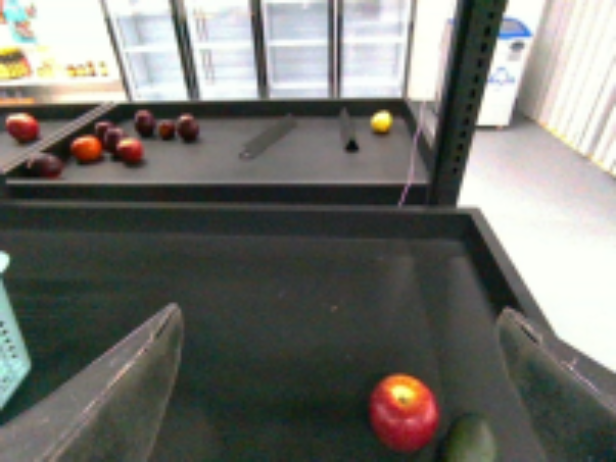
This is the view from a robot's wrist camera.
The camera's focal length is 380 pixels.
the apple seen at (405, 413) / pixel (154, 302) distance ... 18.2 in.
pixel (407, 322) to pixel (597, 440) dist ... 23.0 in.
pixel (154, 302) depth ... 26.7 in.
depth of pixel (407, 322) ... 24.9 in.
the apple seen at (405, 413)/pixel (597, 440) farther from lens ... The apple seen at (405, 413).
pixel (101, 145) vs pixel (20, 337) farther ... Pixel (101, 145).
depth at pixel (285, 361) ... 22.5 in.
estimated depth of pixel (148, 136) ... 55.7 in.
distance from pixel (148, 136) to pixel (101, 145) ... 6.9 in.
